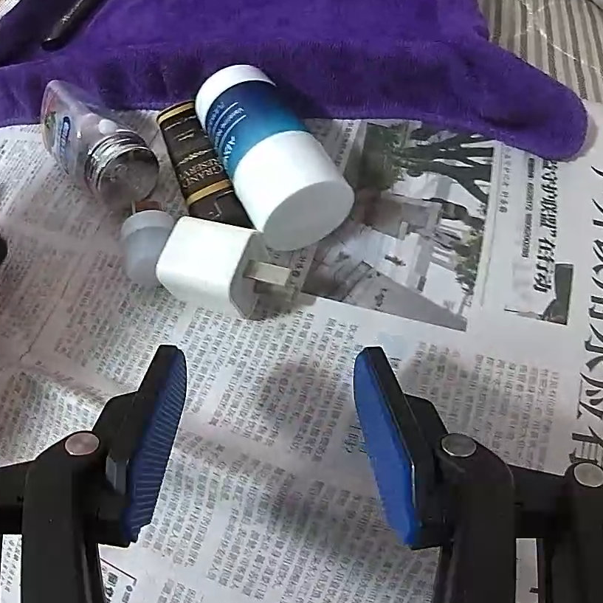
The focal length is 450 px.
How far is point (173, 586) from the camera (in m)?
0.111
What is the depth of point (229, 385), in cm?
14.7
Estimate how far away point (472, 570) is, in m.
0.046
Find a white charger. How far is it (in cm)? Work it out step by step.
Position in the image: (209, 264)
Opposite edges: (162, 250), (286, 283)
Span in the image = √((286 - 162)² + (283 - 250)²) = 128 px
Real span ≈ 4.3 cm
Distance = focal length × real span / span in the image = 450 × 4.3 / 128 = 15.1 cm
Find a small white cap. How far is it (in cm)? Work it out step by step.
Position in the image: (143, 235)
Opposite edges: (133, 282), (152, 209)
Span in the image = √((152 - 133)² + (282 - 209)²) = 75 px
Real span ≈ 2.9 cm
Distance = focal length × real span / span in the image = 450 × 2.9 / 75 = 17.4 cm
